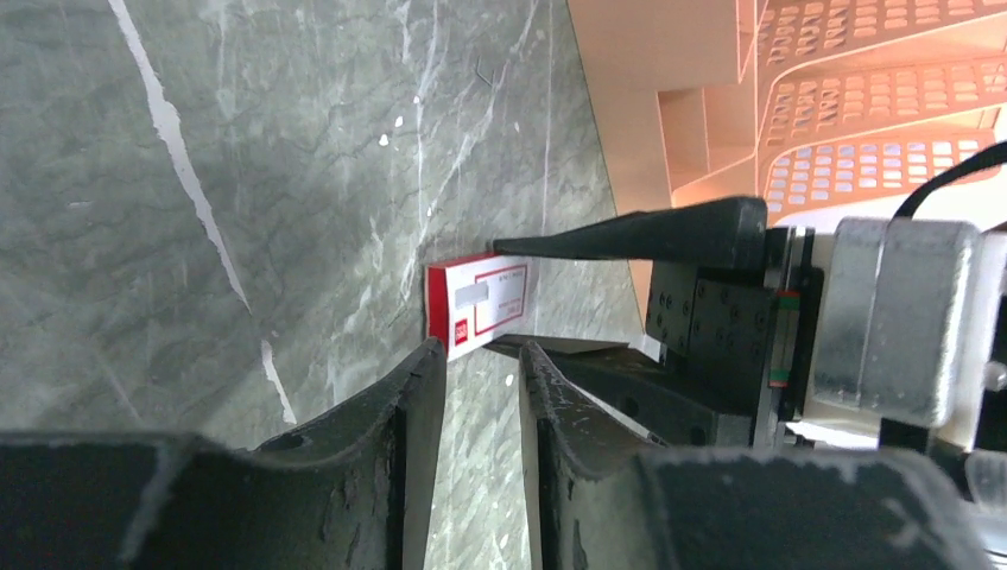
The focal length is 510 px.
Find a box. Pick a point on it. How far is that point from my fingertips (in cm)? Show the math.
Where the fingertips would meet: pixel (481, 348), depth ~ 14.9 cm
Box: pixel (480, 285), depth ~ 21.9 cm
Forward = object depth - fingertip depth = 21.9 - 14.9 = 7.0 cm
Right of the fingertips ~ -0.3 cm
Down from the fingertips ~ -1.9 cm
Total distance = sqrt(forward**2 + right**2 + down**2) = sqrt(7.0**2 + (-0.3)**2 + (-1.9)**2) = 7.3 cm
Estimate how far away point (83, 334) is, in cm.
11.2
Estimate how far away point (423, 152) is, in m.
0.199
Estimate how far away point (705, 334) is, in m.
0.192
